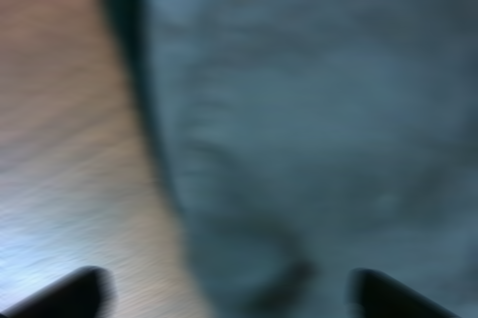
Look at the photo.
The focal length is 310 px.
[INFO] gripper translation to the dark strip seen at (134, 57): Left by 1.8 inches, up by 2.3 inches and forward by 3.1 inches.
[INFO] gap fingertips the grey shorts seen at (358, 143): 3.2 inches.
